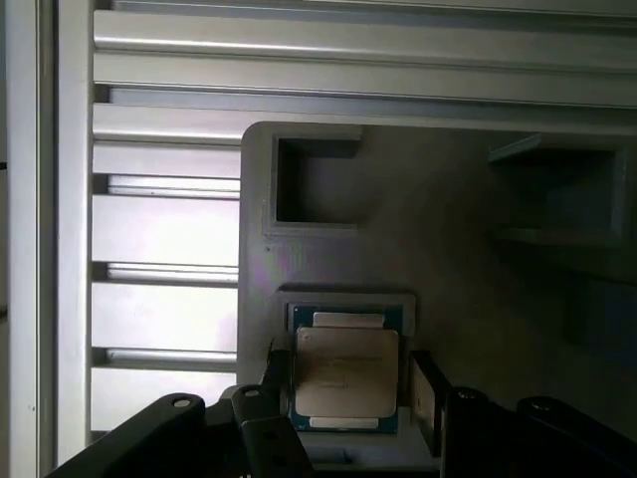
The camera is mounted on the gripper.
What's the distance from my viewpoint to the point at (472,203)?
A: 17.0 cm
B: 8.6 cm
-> A
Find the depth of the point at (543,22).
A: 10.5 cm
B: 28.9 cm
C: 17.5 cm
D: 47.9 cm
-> C
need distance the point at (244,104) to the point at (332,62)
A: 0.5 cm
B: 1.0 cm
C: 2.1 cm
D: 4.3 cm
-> D
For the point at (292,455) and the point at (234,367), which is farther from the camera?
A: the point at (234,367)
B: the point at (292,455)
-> A
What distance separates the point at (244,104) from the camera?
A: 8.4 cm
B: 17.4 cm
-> B
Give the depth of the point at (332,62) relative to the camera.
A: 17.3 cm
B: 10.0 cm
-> A
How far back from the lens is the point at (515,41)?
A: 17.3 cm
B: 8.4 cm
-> A
